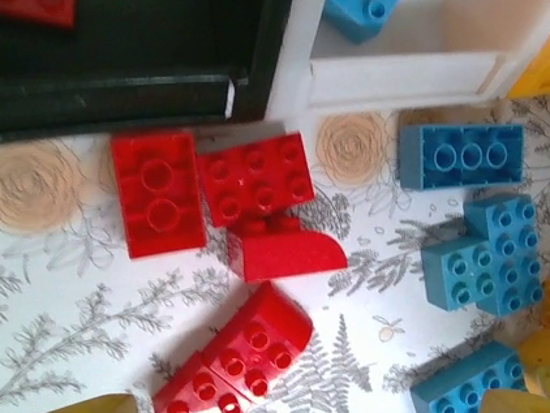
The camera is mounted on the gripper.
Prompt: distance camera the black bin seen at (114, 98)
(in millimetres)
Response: 181 millimetres

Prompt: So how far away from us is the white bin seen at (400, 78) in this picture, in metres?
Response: 0.215 metres

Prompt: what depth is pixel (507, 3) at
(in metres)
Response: 0.219 metres

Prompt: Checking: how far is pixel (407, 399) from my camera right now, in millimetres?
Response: 281 millimetres

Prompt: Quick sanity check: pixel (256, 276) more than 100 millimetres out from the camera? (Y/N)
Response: Y

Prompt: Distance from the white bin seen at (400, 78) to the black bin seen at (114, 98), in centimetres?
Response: 11.5 centimetres

